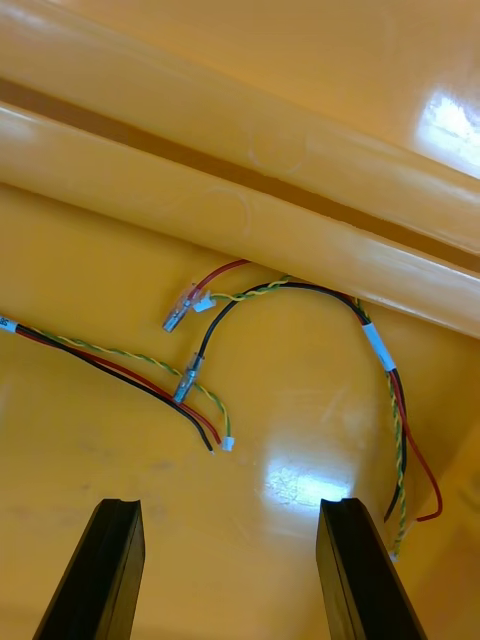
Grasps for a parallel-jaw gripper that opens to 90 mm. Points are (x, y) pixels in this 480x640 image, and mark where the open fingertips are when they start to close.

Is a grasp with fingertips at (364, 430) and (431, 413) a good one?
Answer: Yes

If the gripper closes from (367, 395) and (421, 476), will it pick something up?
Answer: No

